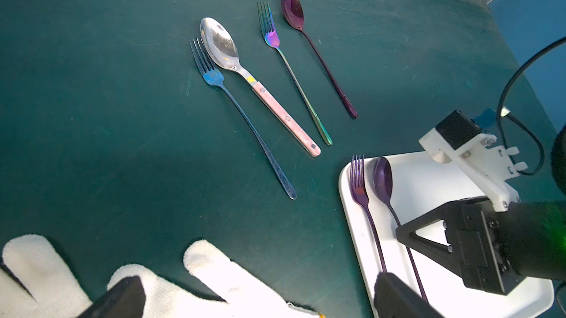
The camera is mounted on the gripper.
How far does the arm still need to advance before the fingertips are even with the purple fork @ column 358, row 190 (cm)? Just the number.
17.1
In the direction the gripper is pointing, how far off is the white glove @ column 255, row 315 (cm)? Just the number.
6.2
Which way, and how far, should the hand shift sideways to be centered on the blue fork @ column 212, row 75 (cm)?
left: 5.7
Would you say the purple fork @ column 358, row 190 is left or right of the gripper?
right
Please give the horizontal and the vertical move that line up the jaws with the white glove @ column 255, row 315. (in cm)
left: 0.4 / down: 14.1
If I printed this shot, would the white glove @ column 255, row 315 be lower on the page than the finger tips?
yes
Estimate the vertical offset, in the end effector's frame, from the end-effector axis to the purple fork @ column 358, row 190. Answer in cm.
down: 9.8
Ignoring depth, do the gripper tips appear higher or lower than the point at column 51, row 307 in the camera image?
higher
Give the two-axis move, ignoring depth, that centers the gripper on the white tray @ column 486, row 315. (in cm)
right: 28.3 / down: 23.0
